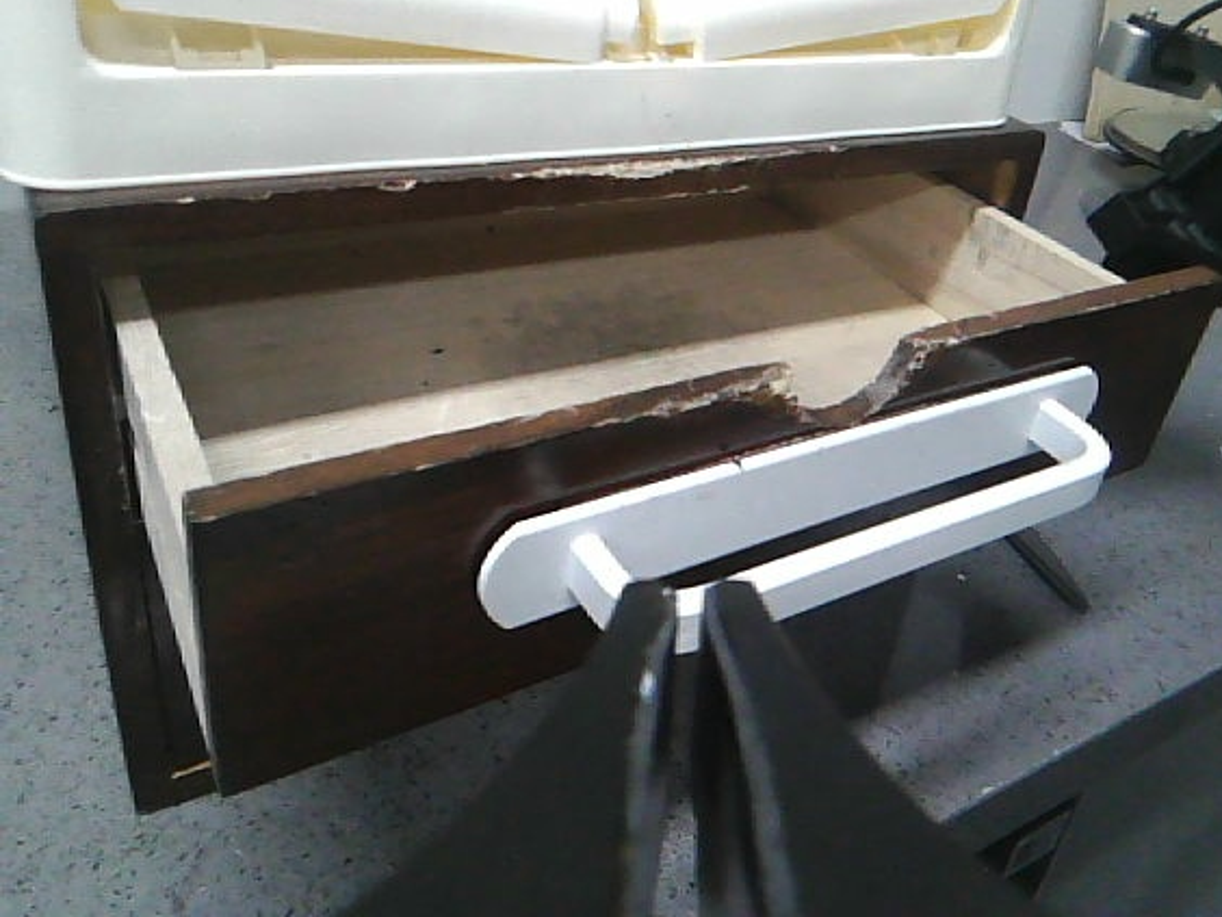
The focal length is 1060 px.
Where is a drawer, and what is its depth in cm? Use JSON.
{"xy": [378, 380], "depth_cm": 34.9}
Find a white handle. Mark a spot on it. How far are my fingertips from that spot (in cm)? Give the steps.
Where the fingertips would meet: pixel (691, 657), depth ~ 11.6 cm
White handle: pixel (555, 560), depth ~ 23.5 cm
Forward = object depth - fingertip depth = 23.5 - 11.6 = 11.9 cm
Right of the fingertips ~ -3.0 cm
Down from the fingertips ~ 1.2 cm
Straight-line distance = sqrt(forward**2 + right**2 + down**2) = sqrt(11.9**2 + (-3.0)**2 + 1.2**2) = 12.3 cm
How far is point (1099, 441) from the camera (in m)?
0.31
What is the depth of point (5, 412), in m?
0.50
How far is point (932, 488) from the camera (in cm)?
30.8
